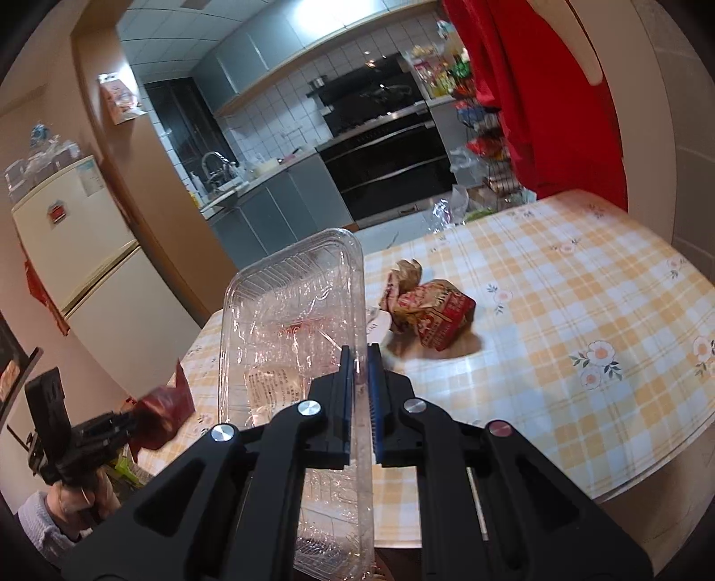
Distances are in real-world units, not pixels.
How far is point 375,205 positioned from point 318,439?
218.4 centimetres

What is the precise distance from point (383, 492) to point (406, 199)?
2.063 m

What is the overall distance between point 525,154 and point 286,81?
7.938ft

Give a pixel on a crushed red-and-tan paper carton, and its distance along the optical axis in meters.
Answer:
(427, 313), 0.343 meters

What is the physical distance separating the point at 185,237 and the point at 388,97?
1.637 m

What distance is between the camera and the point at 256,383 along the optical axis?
0.502 feet

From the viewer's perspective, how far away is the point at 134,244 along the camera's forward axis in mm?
852

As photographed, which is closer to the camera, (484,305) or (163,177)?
(484,305)

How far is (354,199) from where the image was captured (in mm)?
2136

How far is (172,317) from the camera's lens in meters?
0.985

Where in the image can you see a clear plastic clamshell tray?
(295, 331)

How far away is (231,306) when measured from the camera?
0.176 metres

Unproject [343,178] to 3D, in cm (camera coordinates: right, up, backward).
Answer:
(-11.4, 84.5, -203.4)

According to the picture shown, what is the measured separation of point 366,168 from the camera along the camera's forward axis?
1.951 metres

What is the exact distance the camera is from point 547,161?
481 mm

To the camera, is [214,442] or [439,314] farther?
[439,314]

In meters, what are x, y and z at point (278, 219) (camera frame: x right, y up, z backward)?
(-0.570, 0.477, -1.861)

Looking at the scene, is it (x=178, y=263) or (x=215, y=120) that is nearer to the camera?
(x=178, y=263)

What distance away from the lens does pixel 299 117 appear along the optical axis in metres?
2.262
